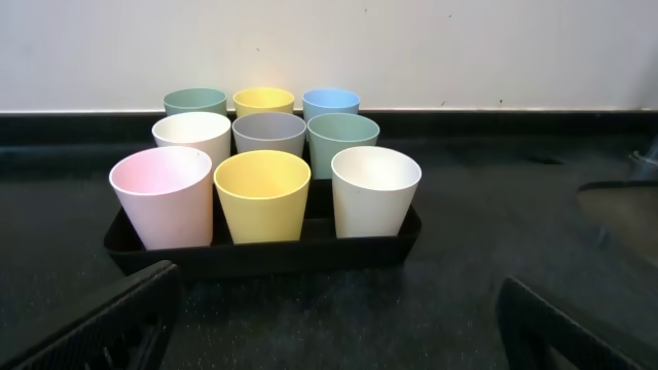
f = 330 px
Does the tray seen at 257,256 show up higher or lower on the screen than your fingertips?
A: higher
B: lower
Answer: A
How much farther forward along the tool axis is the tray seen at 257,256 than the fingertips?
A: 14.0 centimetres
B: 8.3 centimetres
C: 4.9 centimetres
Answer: A
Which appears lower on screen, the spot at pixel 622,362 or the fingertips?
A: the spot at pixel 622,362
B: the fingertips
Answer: A
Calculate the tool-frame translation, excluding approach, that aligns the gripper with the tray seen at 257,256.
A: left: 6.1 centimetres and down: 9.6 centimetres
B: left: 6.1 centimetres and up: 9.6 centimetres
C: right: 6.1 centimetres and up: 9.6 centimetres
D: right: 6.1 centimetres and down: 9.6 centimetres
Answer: A
